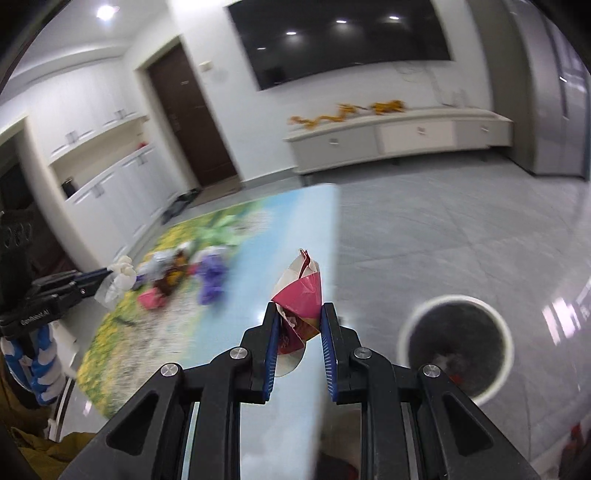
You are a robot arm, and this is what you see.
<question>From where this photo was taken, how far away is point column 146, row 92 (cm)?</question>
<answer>179.0 centimeters</answer>
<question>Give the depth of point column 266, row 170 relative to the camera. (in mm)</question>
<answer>1961 millimeters</answer>
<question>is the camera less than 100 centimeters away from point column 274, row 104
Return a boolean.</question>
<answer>false</answer>
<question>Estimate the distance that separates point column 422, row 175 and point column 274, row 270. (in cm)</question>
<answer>142.4 centimeters</answer>
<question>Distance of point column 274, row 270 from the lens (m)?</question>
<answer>0.348 meters</answer>
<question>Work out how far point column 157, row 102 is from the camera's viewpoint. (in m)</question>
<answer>1.996 meters</answer>
